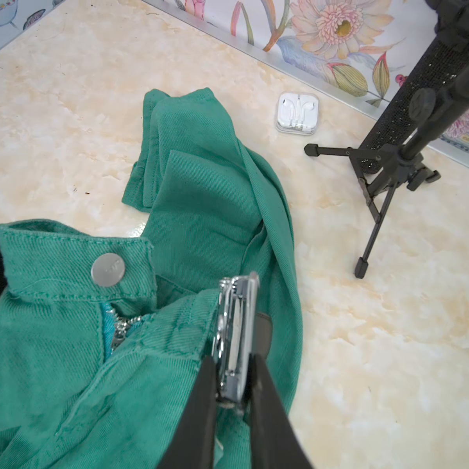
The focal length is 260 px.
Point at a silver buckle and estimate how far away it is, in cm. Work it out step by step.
Pixel: (239, 333)
Edges: (213, 339), (252, 343)
Size in the image = √((252 - 213)² + (343 - 339)²) = 39 px
Real size ≈ 1.4 cm
Distance from the camera = focal length · real size / size in the image = 260 · 1.4 / 39 = 9.3 cm
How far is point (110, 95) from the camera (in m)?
0.41
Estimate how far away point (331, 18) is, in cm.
36.0
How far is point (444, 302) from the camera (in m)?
0.30
